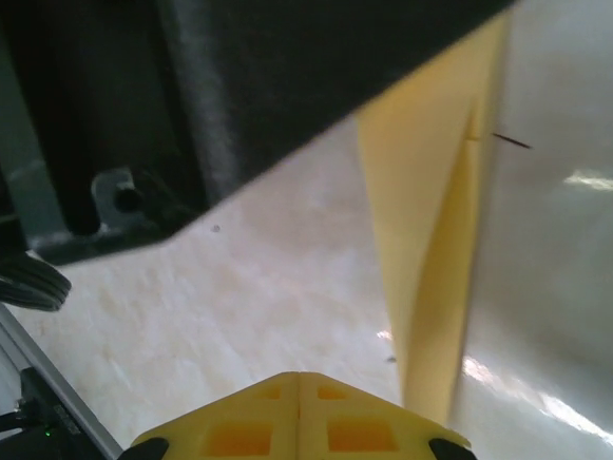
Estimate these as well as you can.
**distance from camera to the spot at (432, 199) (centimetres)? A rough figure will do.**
Somewhere near 12 cm.

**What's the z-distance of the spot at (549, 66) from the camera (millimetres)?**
It's 99 mm away.

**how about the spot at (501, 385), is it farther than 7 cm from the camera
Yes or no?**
Yes

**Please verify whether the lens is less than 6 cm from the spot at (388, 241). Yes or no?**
No

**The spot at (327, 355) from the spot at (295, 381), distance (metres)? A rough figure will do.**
0.07 m

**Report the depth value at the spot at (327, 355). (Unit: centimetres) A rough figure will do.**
Roughly 15 cm from the viewpoint.

